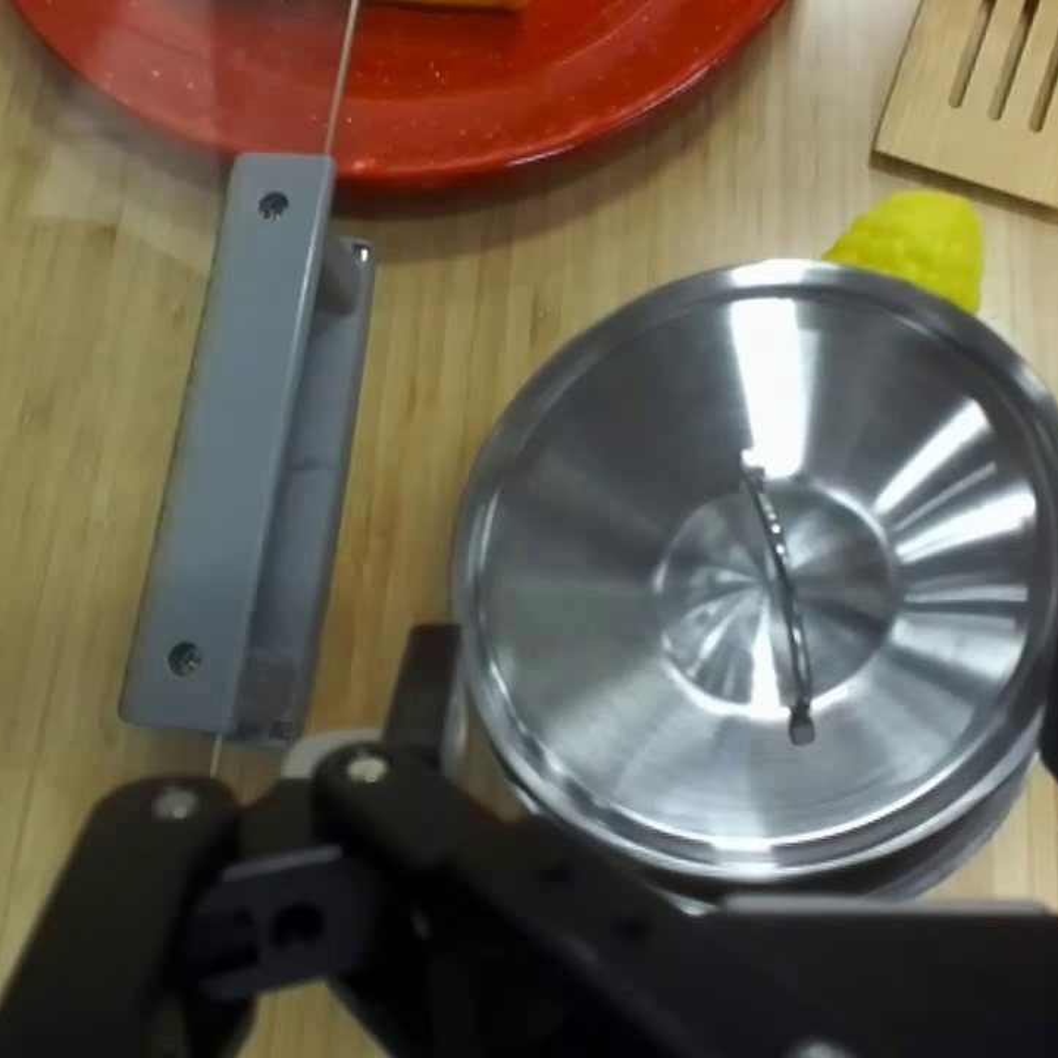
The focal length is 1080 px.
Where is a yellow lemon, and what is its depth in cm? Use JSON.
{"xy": [911, 240], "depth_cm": 19.6}
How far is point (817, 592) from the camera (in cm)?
19.8
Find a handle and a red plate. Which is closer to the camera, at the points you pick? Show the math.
Handle: pixel (756, 475), depth ≈ 19.4 cm
Red plate: pixel (487, 90), depth ≈ 30.8 cm
Compare the depths: 19.4 < 30.8
Closer: handle
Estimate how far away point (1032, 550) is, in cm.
19.9
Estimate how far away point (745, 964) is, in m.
0.078
